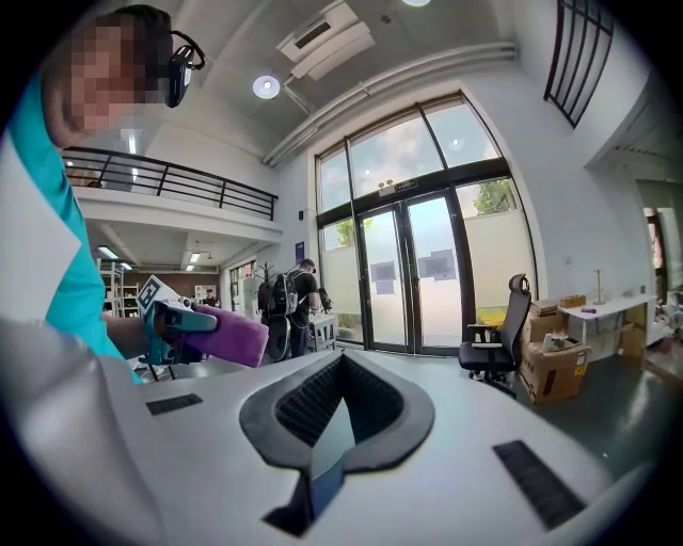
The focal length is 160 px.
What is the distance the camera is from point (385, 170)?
274.0cm

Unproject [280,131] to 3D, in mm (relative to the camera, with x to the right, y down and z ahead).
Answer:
(-1831, -4299, 3861)

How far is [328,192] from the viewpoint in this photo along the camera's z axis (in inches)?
141.19

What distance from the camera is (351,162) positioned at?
3196mm

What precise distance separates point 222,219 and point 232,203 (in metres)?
0.714

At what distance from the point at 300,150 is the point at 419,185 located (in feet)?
11.150

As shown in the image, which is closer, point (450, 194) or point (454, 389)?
point (454, 389)

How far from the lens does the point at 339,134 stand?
128.02 inches

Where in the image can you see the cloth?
(229, 337)

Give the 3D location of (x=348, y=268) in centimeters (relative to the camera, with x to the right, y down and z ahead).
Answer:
(16.6, -7.1, 316.0)

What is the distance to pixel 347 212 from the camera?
10.302 feet

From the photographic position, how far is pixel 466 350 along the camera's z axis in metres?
1.265

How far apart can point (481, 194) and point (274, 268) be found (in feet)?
14.728

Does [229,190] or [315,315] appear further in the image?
[229,190]

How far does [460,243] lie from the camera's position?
1.987 m

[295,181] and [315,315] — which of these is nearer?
[315,315]

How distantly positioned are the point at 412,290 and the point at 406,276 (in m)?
0.244

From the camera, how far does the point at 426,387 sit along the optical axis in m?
1.465
